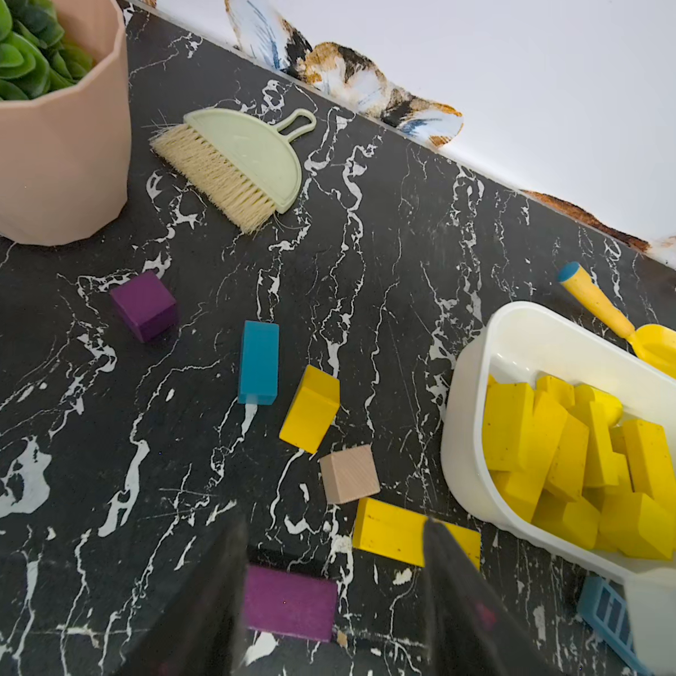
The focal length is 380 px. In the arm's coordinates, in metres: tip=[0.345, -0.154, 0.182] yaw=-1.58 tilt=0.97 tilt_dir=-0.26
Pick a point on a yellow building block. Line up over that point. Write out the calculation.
Yellow building block: pixel (316, 400)
Where the gripper would land: (245, 532)
Offset right in the picture ~ 0.036 m
Offset up in the picture ~ 0.075 m
Picture right, in the arm's axes = (cos(yaw), sin(yaw)) = (cos(-1.58), sin(-1.58)) = (-0.009, -1.000)
Picture up, in the arm's axes = (-sin(yaw), cos(yaw)) = (1.000, -0.009)
Move = offset right * picture right + offset up * picture up = 0.036 * (-0.009, -1.000) + 0.075 * (1.000, -0.009) = (0.075, -0.037) m
Target = tip + move = (0.345, -0.154) + (0.075, -0.037) = (0.420, -0.191) m
Length of the move = sqrt(0.075**2 + (-0.037)**2) = 0.084 m
Lined up already (within 0.02 m)? 0.084 >= 0.02, so no
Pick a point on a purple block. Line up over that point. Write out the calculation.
Purple block: pixel (290, 604)
Where the gripper would land: (245, 532)
Offset right in the picture ~ 0.027 m
Offset up in the picture ~ -0.035 m
Picture right, in the arm's axes = (cos(yaw), sin(yaw)) = (cos(-1.58), sin(-1.58)) = (-0.009, -1.000)
Picture up, in the arm's axes = (-sin(yaw), cos(yaw)) = (1.000, -0.009)
Move = offset right * picture right + offset up * picture up = 0.027 * (-0.009, -1.000) + (-0.035) * (1.000, -0.009) = (-0.035, -0.027) m
Target = tip + move = (0.345, -0.154) + (-0.035, -0.027) = (0.310, -0.181) m
Length of the move = sqrt((-0.035)**2 + (-0.027)**2) = 0.044 m
Lined up already (within 0.02 m)? 0.044 >= 0.02, so no
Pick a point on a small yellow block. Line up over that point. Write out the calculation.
Small yellow block: pixel (636, 522)
Where the gripper would land: (245, 532)
Offset right in the picture ~ 0.259 m
Offset up in the picture ~ 0.003 m
Picture right, in the arm's axes = (cos(yaw), sin(yaw)) = (cos(-1.58), sin(-1.58)) = (-0.009, -1.000)
Picture up, in the arm's axes = (-sin(yaw), cos(yaw)) = (1.000, -0.009)
Move = offset right * picture right + offset up * picture up = 0.259 * (-0.009, -1.000) + 0.003 * (1.000, -0.009) = (0.001, -0.259) m
Target = tip + move = (0.345, -0.154) + (0.001, -0.259) = (0.346, -0.413) m
Length of the move = sqrt(0.001**2 + (-0.259)**2) = 0.259 m
Lined up already (within 0.02 m)? 0.259 >= 0.02, so no
